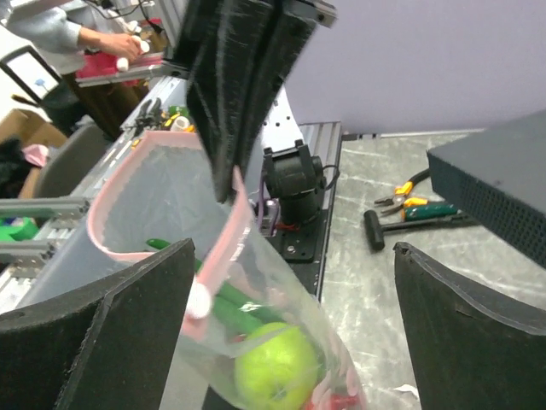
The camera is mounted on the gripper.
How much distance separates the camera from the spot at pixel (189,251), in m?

0.148

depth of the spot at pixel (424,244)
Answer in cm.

54.7

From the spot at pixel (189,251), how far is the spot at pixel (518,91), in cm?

79.5

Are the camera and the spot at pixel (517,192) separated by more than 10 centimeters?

yes

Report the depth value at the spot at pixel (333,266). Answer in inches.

22.0

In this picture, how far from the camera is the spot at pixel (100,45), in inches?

49.9

